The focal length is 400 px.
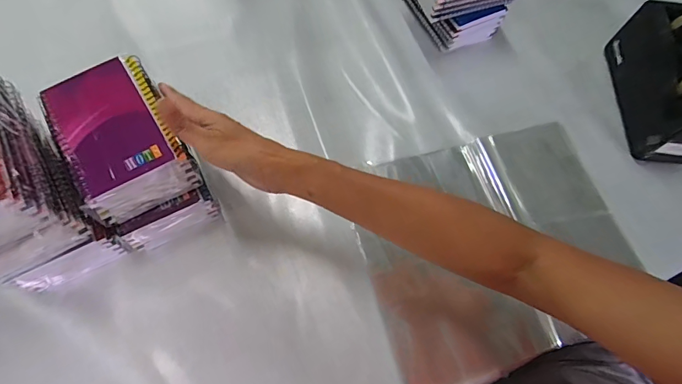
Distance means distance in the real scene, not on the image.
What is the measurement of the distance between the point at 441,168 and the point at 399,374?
0.811ft

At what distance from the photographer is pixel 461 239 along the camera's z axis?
0.32 metres

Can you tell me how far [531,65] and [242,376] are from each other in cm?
57.0

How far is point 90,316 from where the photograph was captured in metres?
0.41

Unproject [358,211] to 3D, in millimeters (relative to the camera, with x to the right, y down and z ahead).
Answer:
(16, 17, 347)

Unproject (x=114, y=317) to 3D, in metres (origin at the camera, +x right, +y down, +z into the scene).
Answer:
(-0.228, 0.127, 0.411)

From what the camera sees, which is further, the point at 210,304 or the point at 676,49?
the point at 676,49

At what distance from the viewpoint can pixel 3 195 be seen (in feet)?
0.93

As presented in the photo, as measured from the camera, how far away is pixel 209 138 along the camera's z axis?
343 mm

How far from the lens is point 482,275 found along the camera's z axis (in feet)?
1.09

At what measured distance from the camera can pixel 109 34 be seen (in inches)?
22.55

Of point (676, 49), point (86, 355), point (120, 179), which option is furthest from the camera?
point (676, 49)

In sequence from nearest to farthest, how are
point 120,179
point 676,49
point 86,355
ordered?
point 120,179, point 86,355, point 676,49

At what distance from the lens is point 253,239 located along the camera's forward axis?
0.46 metres

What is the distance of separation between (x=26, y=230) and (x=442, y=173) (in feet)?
1.37

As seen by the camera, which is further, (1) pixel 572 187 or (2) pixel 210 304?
(1) pixel 572 187

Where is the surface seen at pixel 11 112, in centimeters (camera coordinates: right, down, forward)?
(-26.8, -6.4, 33.4)

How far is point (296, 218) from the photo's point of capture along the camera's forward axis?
0.46 m

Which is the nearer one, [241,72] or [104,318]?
[104,318]

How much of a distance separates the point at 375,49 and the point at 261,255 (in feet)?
1.09

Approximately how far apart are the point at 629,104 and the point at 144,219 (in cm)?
63.6

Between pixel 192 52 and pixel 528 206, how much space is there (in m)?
0.50

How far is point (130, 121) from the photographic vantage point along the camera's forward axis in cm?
36.6
